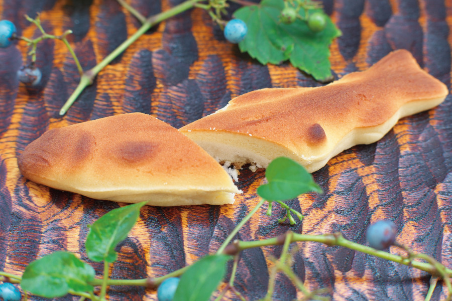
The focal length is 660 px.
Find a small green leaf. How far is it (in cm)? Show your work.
Location: (57, 275)
Endpoints: (22, 278), (94, 272)
Apparent span = √((94 - 22)² + (278 - 272)²) = 72 px
Physical span ≈ 1.8 cm
Depth = focal length × physical span / apparent span = 660 × 1.8 / 72 = 16.5 cm
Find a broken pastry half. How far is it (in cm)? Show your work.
Location: (318, 116)
Endpoints: (199, 144), (442, 84)
Apparent span = √((442 - 199)² + (144 - 84)²) = 250 px
Physical span ≈ 8.1 cm
Depth = focal length × physical span / apparent span = 660 × 8.1 / 250 = 21.4 cm
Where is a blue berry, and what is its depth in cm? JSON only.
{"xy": [381, 234], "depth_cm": 16.9}
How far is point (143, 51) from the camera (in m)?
0.254
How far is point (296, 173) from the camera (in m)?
0.169
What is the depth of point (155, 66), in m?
0.247
